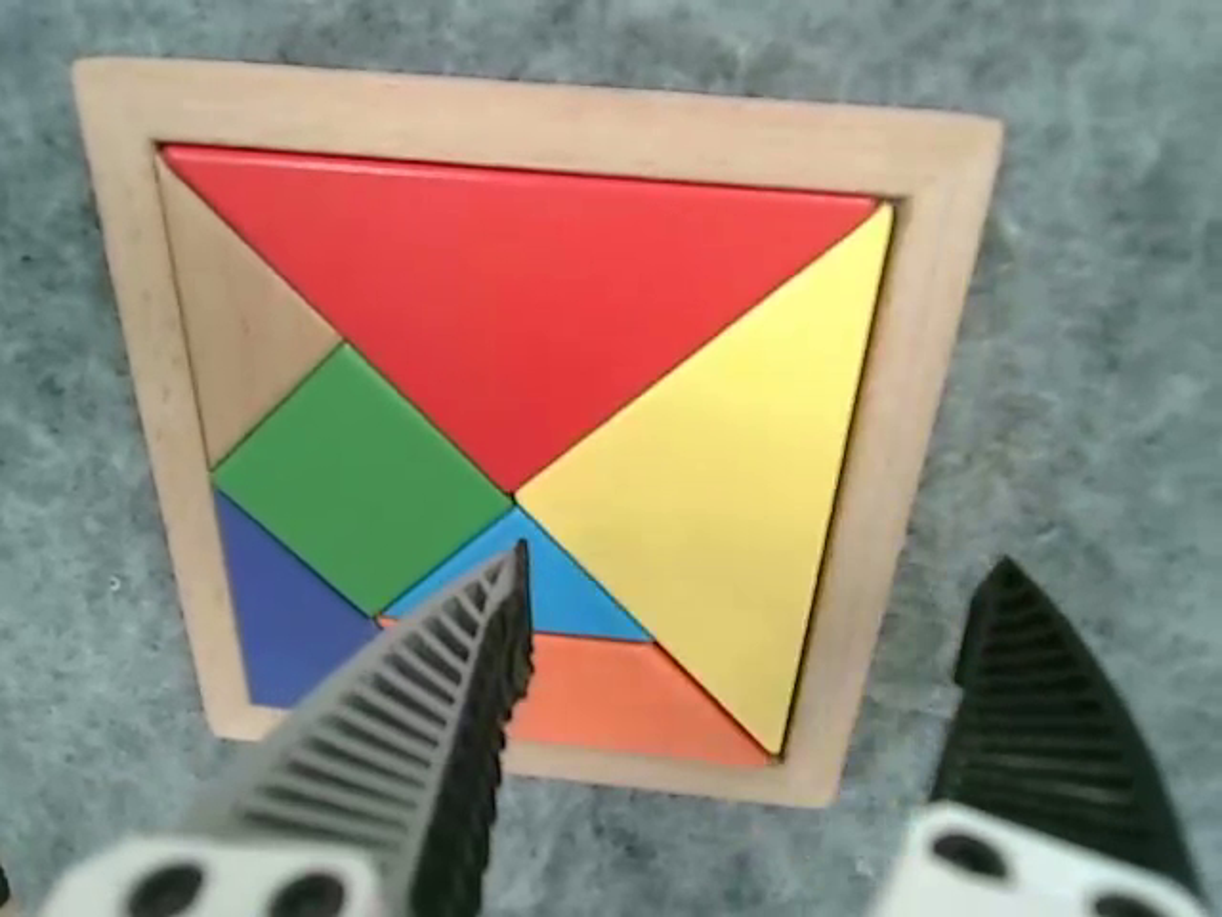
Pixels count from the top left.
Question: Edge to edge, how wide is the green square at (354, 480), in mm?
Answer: About 36 millimetres.

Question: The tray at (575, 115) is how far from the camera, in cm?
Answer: About 11.2 centimetres.

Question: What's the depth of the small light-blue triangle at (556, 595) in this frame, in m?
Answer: About 0.146 metres.

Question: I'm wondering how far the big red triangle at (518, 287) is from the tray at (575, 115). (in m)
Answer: About 0.024 metres.

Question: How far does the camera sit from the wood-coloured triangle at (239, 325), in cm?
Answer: About 12.9 centimetres.

